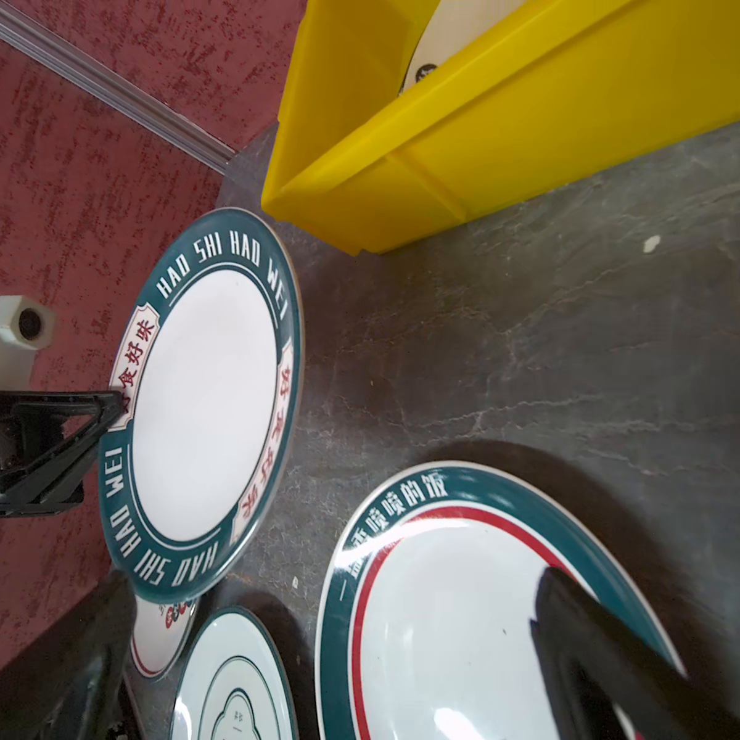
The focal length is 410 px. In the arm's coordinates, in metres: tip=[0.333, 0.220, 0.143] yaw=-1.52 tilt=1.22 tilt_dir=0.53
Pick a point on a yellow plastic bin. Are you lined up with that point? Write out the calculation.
Yellow plastic bin: at (588, 83)
Going straight down, the gripper lands at: (582, 609)
Gap right in the image ≈ 0.076 m
Gap up in the image ≈ 0.161 m
Image right, in the arm's axes = (cos(yaw), sin(yaw)) = (cos(-1.52), sin(-1.52)) = (0.051, -0.999)
Image up, in the arm's axes = (-sin(yaw), cos(yaw)) = (0.999, 0.051)
Move = gap right × image right + gap up × image up = 0.076 × (0.051, -0.999) + 0.161 × (0.999, 0.051) = (0.165, -0.068) m
New position = tip + move = (0.333, 0.220) + (0.165, -0.068) = (0.498, 0.152) m
Length of the move = √(0.165² + (-0.068)²) = 0.178 m
Lined up (within 0.02 m)? 0.178 ≥ 0.02, so no
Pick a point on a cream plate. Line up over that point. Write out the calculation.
Cream plate: at (234, 702)
Going straight down, the gripper lands at: (582, 609)
Gap right in the image ≈ -0.264 m
Gap up in the image ≈ -0.058 m
Image right, in the arm's axes = (cos(yaw), sin(yaw)) = (cos(-1.52), sin(-1.52)) = (0.051, -0.999)
Image up, in the arm's axes = (-sin(yaw), cos(yaw)) = (0.999, 0.051)
Move = gap right × image right + gap up × image up = -0.264 × (0.051, -0.999) + (-0.058) × (0.999, 0.051) = (-0.071, 0.261) m
New position = tip + move = (0.333, 0.220) + (-0.071, 0.261) = (0.262, 0.481) m
Length of the move = √((-0.071)² + 0.261²) = 0.270 m
Lined up to begin with (within 0.02 m)? 0.270 ≥ 0.02, so no
